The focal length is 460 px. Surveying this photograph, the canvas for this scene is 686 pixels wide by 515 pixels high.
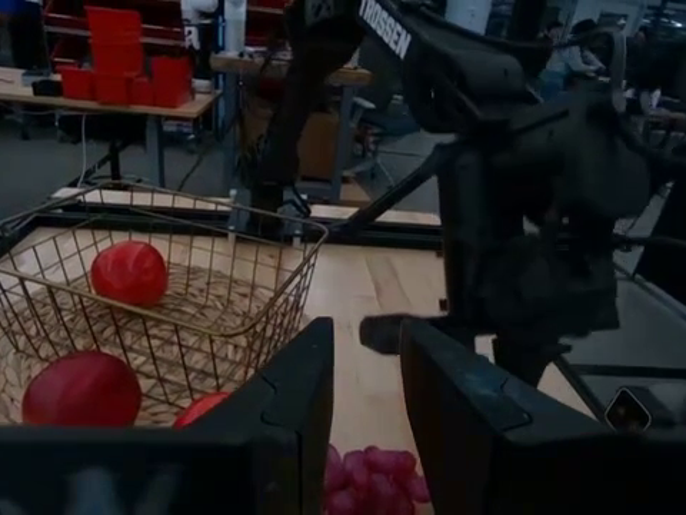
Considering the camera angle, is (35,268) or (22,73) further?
(22,73)

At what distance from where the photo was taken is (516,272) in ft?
0.958

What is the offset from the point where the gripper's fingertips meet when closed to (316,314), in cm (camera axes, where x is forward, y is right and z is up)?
(48.9, -4.2, -5.3)

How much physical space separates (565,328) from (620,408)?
244mm

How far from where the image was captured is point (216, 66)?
2210 mm

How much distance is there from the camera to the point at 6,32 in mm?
3197

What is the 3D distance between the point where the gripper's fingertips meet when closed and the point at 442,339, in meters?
0.021

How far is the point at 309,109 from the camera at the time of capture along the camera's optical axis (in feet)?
2.031

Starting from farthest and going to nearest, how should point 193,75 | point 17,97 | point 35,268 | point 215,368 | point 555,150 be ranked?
point 193,75, point 17,97, point 35,268, point 215,368, point 555,150

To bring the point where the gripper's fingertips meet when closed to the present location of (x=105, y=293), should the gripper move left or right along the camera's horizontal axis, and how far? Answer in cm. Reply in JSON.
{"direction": "left", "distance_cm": 26.6}

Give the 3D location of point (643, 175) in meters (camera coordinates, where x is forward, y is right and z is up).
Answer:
(0.269, 0.173, 0.047)

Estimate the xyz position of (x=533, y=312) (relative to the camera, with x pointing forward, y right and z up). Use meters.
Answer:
(0.283, 0.116, -0.033)

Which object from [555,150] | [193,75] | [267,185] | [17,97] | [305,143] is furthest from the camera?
[305,143]

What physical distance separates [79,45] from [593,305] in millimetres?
3843

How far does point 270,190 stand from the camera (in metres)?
0.757

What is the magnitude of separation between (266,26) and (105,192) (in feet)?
6.435

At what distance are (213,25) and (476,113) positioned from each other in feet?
7.635

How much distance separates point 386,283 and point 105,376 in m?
0.435

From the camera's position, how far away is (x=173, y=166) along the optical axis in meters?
3.177

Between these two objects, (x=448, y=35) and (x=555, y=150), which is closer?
(x=555, y=150)

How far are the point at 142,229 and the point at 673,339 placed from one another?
2653mm

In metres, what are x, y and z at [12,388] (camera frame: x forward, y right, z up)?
(0.408, -0.301, -0.119)

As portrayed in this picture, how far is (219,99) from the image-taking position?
2395mm

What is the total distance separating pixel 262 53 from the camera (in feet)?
7.589

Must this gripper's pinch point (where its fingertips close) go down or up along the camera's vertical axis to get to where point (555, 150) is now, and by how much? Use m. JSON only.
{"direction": "up", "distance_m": 0.079}

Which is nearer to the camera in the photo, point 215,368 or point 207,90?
point 215,368

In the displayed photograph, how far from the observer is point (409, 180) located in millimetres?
762
